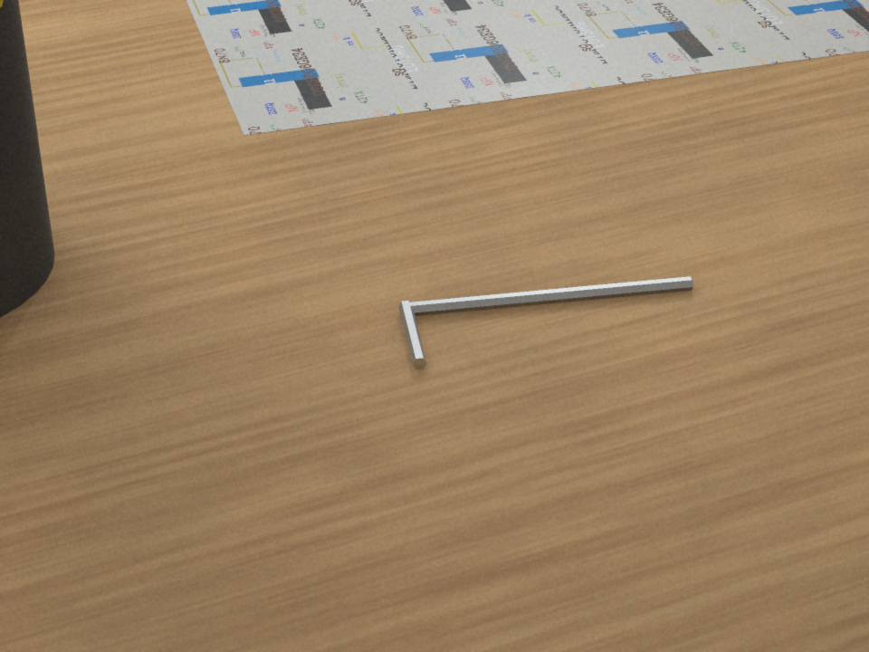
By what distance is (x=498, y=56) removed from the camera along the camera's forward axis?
2.293 feet

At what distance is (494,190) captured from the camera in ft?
2.00

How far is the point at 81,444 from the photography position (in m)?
0.49

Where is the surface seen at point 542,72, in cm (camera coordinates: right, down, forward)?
(3.9, -9.0, 68.5)

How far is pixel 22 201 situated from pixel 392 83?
6.98 inches

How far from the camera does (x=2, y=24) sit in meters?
0.52

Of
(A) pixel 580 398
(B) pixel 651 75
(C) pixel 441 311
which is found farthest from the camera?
(B) pixel 651 75

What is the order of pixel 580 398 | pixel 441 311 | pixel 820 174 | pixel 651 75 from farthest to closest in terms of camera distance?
pixel 651 75 → pixel 820 174 → pixel 441 311 → pixel 580 398

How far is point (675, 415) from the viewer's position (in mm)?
498

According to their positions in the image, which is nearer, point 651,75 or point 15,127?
point 15,127

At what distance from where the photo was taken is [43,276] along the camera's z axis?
56.4 centimetres

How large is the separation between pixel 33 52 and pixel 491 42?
6.70 inches

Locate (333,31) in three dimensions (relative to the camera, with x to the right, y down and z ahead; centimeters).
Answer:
(-3.8, -11.1, 72.3)

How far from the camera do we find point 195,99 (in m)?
0.67

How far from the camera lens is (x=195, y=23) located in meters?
0.73

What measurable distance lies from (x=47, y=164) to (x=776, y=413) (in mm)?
266

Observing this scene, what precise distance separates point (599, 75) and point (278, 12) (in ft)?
0.45

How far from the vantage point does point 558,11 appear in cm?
73.5

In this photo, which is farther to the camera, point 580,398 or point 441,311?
point 441,311

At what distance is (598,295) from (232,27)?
24.3 centimetres

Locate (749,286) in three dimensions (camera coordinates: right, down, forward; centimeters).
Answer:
(9.1, -1.1, 55.3)

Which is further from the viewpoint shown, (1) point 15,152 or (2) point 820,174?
(2) point 820,174

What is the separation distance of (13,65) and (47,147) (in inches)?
4.55
